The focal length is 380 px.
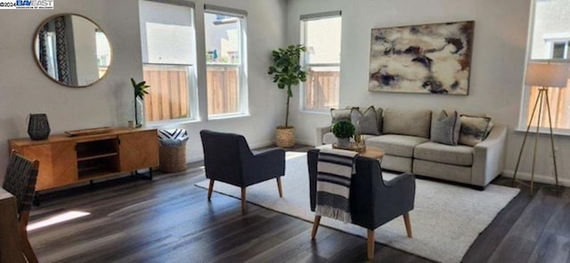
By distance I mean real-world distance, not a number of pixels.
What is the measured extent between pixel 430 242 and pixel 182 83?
401cm

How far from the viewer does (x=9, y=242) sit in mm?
1964

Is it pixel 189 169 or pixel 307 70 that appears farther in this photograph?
pixel 307 70

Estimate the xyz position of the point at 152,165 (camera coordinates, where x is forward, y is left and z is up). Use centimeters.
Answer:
(478, 165, -42)

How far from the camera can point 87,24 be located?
4.47 metres

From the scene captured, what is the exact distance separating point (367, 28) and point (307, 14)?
1.21 metres

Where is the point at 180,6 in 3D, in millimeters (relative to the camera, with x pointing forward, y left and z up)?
(5371, 1465, 1745)

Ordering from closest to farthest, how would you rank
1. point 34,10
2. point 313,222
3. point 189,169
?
point 313,222 < point 34,10 < point 189,169

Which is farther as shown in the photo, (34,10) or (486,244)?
(34,10)

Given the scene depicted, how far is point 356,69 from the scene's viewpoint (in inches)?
247

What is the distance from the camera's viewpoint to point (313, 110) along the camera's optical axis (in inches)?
278

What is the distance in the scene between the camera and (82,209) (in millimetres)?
3838

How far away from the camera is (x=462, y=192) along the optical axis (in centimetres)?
432

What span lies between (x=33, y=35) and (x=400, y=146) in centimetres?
443

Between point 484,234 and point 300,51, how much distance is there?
4.40 m

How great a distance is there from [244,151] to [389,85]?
10.3ft

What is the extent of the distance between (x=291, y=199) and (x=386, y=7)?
3.44 metres

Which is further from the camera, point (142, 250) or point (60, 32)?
point (60, 32)

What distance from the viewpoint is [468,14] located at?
5.06m

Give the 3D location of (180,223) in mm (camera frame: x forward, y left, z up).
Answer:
(3471, 946, -830)

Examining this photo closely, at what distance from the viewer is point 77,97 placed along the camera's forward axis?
175 inches

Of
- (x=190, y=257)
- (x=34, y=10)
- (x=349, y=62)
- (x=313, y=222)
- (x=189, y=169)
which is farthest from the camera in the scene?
(x=349, y=62)

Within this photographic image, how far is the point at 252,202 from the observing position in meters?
4.00
